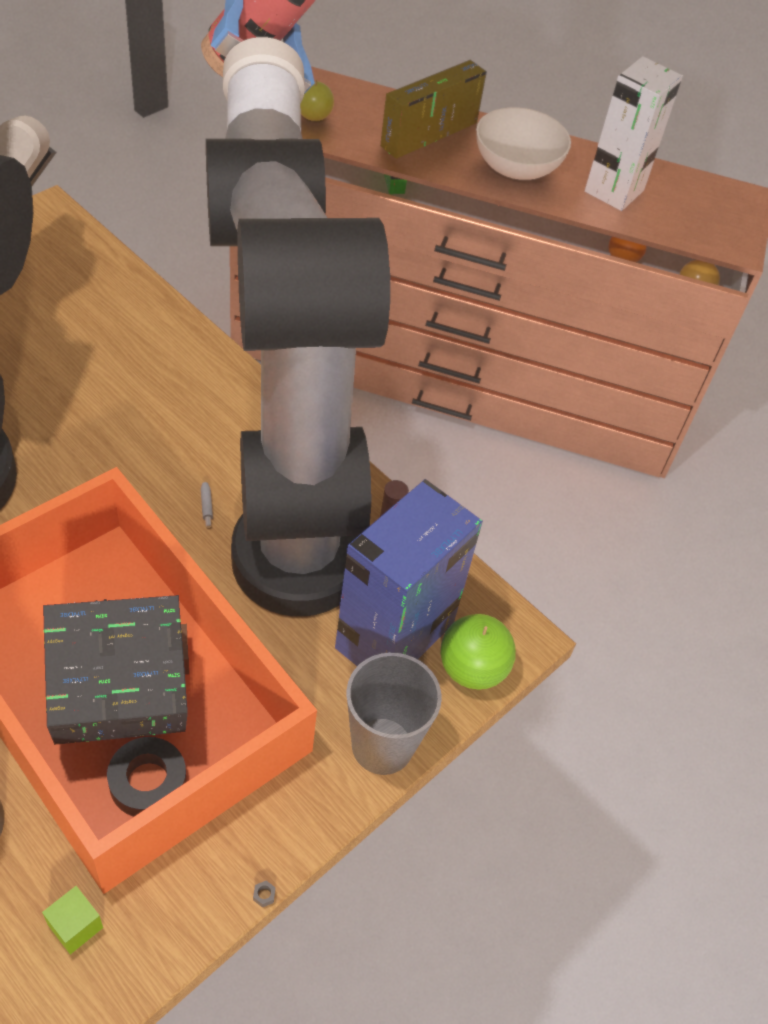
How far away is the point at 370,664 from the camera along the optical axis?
0.920 meters

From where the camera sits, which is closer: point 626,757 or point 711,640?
point 626,757

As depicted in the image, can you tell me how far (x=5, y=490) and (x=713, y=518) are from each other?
142.9 centimetres

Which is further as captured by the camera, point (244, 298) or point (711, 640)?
point (711, 640)

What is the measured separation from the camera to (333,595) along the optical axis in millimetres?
1027

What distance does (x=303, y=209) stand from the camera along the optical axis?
887 millimetres

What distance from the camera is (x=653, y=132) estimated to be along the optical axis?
1728 mm

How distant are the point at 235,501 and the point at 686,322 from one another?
38.48 inches

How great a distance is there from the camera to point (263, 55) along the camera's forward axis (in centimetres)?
108.7

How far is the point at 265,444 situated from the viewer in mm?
929

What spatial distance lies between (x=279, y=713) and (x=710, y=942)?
3.274ft

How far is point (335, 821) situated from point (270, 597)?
0.678ft

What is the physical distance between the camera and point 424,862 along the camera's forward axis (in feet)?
5.500

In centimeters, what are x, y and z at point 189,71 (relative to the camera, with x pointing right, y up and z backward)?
(-47.8, 108.2, -281.0)

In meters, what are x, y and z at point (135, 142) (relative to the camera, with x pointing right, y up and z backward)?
(-0.569, 0.847, -2.621)

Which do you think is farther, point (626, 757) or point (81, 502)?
point (626, 757)

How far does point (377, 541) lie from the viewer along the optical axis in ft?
2.960

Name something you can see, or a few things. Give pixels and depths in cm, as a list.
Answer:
- block (73, 919): 83.5 cm
- box (406, 576): 88.5 cm
